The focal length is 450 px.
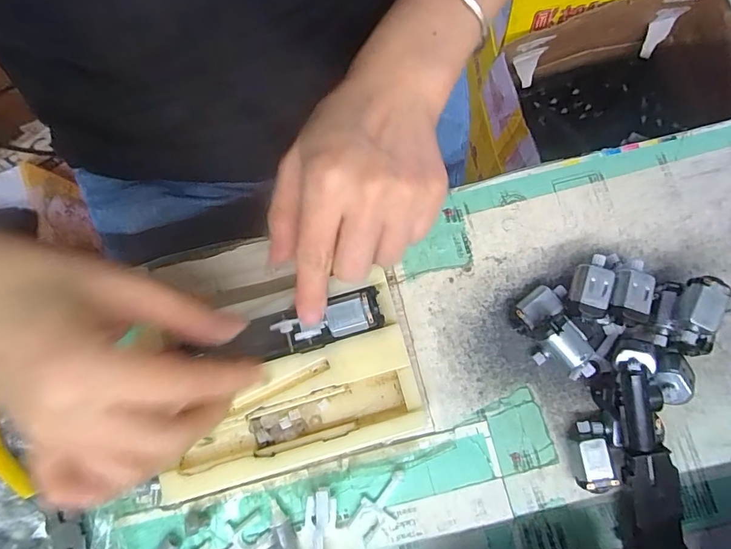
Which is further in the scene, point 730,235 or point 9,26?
point 730,235

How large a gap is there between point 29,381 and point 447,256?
19.6cm

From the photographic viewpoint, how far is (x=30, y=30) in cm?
21.3

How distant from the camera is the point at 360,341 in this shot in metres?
0.236

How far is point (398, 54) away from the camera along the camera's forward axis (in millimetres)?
222

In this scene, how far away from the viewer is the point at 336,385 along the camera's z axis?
23.4 cm

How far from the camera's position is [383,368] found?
23.1 cm

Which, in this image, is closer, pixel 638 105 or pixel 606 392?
pixel 606 392

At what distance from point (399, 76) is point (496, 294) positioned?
127 mm

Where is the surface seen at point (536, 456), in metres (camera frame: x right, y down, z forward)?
(0.092, 0.098, 0.237)

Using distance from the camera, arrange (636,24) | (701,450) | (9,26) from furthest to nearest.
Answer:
1. (636,24)
2. (701,450)
3. (9,26)

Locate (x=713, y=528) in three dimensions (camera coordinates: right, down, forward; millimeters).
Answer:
(181, 131, 223)

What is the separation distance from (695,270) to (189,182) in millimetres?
353

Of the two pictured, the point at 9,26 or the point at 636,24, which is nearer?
the point at 9,26

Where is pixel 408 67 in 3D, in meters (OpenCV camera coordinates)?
(0.022, -0.101, 0.220)

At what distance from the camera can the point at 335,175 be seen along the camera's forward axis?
19.6 cm

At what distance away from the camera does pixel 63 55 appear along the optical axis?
0.233 metres

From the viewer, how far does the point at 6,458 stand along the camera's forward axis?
0.244 meters

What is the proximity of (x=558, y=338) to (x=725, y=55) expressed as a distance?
2.085 ft

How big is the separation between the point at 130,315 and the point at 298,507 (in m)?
0.137

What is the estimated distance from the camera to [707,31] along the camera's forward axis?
1.968 feet

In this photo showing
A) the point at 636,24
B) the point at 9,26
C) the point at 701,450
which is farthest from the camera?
the point at 636,24

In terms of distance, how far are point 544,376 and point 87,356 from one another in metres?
0.213
